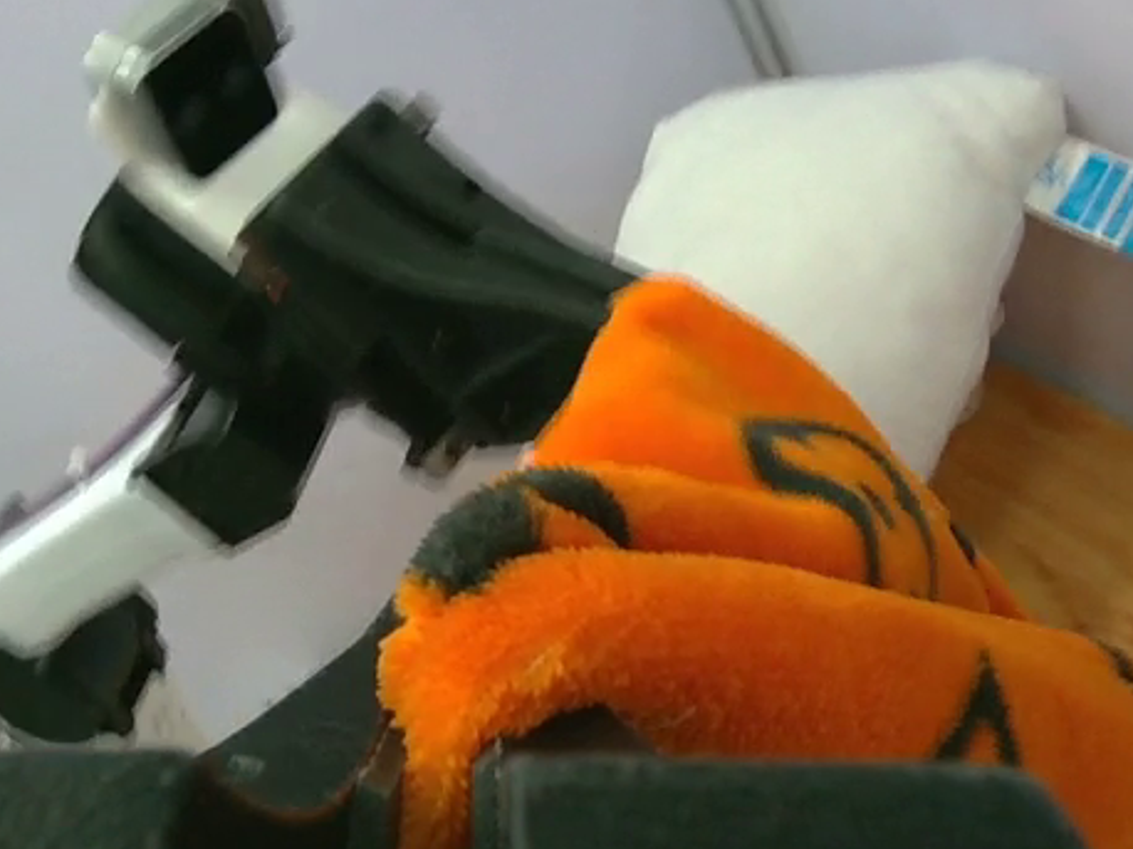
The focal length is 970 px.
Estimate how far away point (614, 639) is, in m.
0.093
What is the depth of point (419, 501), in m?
1.008
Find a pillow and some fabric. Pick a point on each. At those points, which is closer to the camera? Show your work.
Pillow: pixel (847, 209), depth ≈ 60.1 cm
Fabric: pixel (671, 600), depth ≈ 9.9 cm
Depths: 9.9 < 60.1
Answer: fabric
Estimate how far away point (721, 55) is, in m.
0.881
